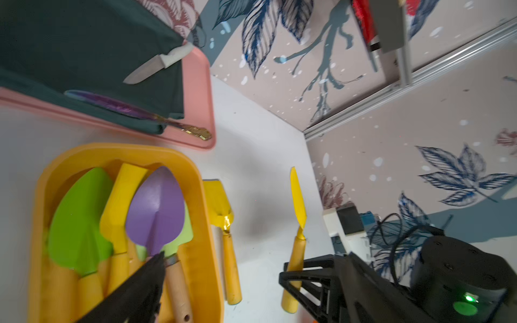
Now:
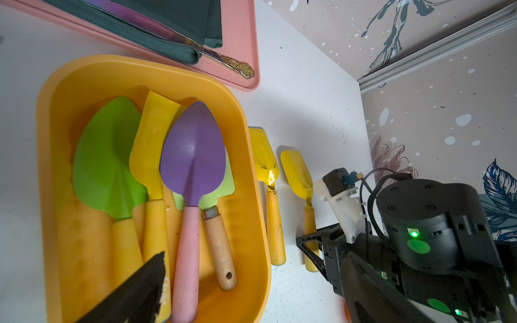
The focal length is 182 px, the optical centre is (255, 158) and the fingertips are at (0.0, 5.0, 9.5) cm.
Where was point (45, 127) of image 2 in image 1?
[40, 203]
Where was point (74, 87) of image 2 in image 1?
[63, 168]
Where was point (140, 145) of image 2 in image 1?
[111, 207]
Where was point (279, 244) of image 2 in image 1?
[235, 284]
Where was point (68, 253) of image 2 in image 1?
[34, 312]
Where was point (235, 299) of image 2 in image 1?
out of view
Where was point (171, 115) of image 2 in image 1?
[139, 179]
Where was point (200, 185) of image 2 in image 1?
[161, 236]
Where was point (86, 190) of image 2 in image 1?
[58, 251]
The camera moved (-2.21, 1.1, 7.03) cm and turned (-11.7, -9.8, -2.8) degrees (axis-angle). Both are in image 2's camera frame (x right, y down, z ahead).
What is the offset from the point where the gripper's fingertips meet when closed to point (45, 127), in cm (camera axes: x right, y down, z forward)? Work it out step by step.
In image 1: (40, 203)
Lens distortion: small
Corrected for the turn = (40, 203) rotated by (11.7, 9.8, 2.8) degrees = (105, 153)
Disparity in x = 105 - 45 = 60 px
Pixels from centre = 105 - 255 = -150 px
Depth = (focal length * move right - pixels from centre * move ahead) / disparity = (182 * (-2.21) - (-150) * 7.03) / 60 = (-402.22 - (-1054.5)) / 60 = 652.28 / 60 = 10.9 cm
Right of the camera ≈ -12.7 cm
Down from the camera ≈ -1.7 cm
From the fingertips = (right, down, depth) - fingertips = (-12.7, -1.7, 10.9) - (0.0, 5.0, 9.5) = (-12.7, -6.7, 1.4) cm
If I closed now, would that point be between the fingertips? no
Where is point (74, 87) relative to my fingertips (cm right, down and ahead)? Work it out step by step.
In image 1: (63, 168)
Lens distortion: small
Corrected for the turn = (63, 168) rotated by (11.7, 9.8, 2.8) degrees = (118, 124)
Disparity in x = 118 - 74 = 44 px
Pixels from centre = 118 - 255 = -137 px
Depth = (focal length * move right - pixels from centre * move ahead) / disparity = (182 * (-2.21) - (-137) * 7.03) / 44 = (-402.22 - (-963.11)) / 44 = 560.89 / 44 = 12.7 cm
Right of the camera ≈ -12.7 cm
Down from the camera ≈ -4.7 cm
From the fingertips = (right, down, depth) - fingertips = (-12.7, -4.7, 12.7) - (0.0, 5.0, 9.5) = (-12.7, -9.7, 3.2) cm
If I closed now, would that point be between the fingertips? no
